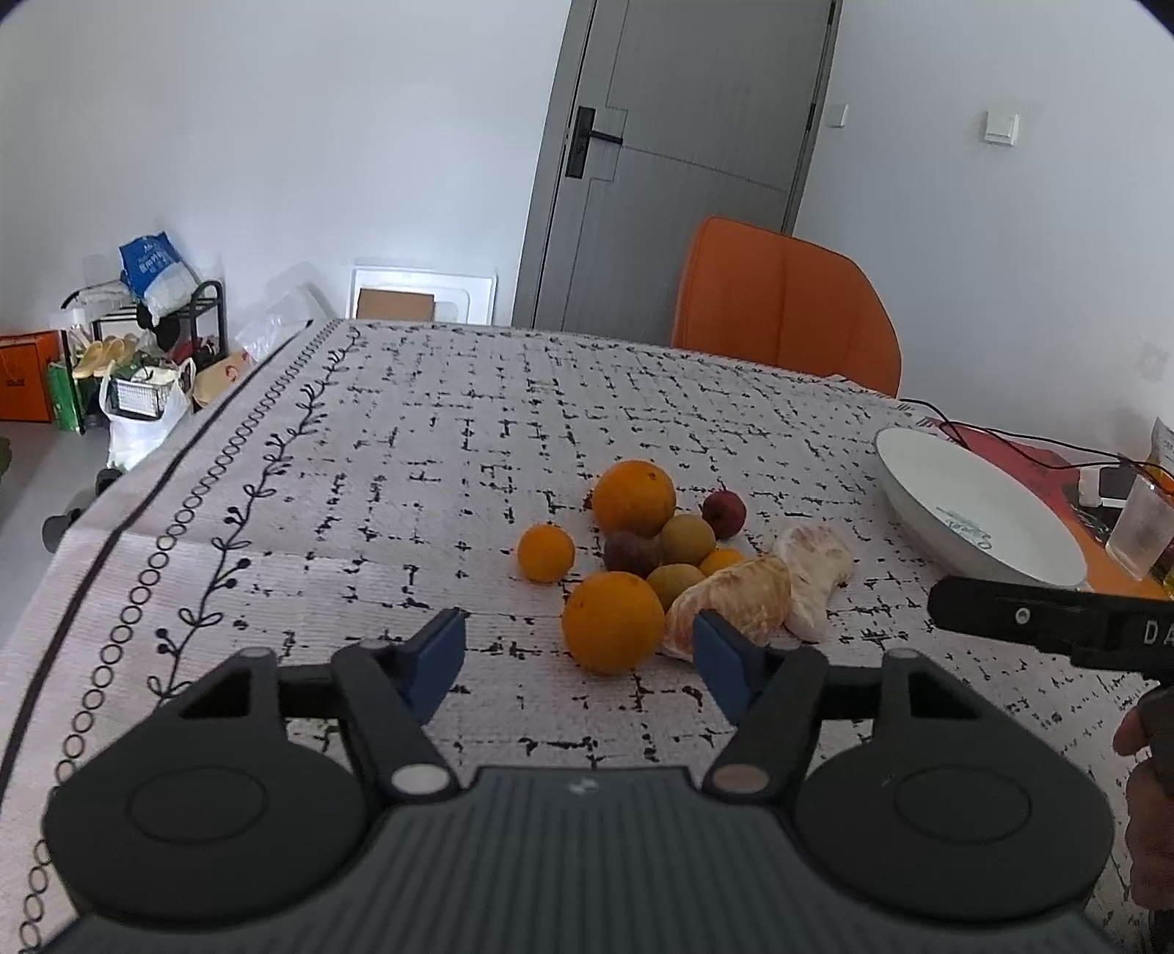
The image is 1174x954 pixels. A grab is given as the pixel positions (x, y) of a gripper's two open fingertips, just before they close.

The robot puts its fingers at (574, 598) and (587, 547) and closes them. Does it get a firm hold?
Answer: No

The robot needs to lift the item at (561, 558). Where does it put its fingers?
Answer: [[502, 553], [588, 574]]

